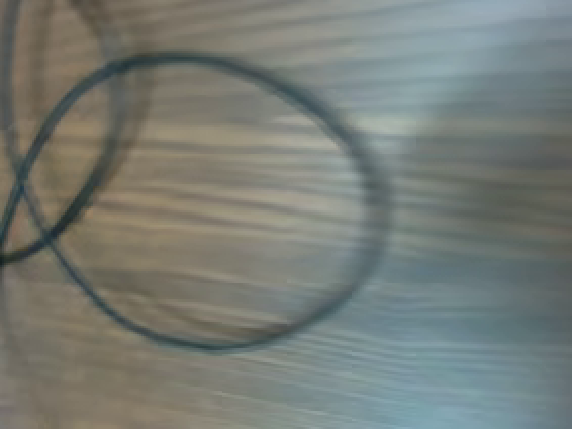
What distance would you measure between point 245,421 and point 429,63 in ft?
0.617

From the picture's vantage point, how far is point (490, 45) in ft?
0.786

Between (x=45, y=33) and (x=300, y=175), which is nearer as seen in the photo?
(x=300, y=175)

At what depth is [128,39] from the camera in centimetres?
29.1

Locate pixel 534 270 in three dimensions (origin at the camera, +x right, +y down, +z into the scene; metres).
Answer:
(0.096, 0.022, 0.252)

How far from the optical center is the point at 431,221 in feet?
0.860

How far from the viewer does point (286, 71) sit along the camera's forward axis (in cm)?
26.9

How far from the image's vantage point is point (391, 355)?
0.926ft

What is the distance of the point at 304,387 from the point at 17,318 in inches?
6.57

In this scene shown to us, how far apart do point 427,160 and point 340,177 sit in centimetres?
3.6

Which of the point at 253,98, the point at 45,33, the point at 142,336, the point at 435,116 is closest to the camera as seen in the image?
the point at 435,116

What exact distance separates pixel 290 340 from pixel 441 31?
0.147 meters

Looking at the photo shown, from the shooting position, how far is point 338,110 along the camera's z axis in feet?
0.869

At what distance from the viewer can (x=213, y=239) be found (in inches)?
11.80

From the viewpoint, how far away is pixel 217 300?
0.307 m

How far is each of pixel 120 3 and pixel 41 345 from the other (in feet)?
0.612

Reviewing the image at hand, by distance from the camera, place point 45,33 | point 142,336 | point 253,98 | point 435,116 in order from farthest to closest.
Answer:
point 142,336
point 45,33
point 253,98
point 435,116

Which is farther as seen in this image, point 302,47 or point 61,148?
point 61,148

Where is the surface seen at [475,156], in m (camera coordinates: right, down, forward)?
(0.072, -0.021, 0.250)

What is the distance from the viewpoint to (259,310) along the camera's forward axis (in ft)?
0.986

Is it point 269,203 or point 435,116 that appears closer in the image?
point 435,116

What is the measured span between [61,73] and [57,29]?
0.064 feet

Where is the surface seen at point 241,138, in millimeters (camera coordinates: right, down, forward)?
(-19, -32, 283)
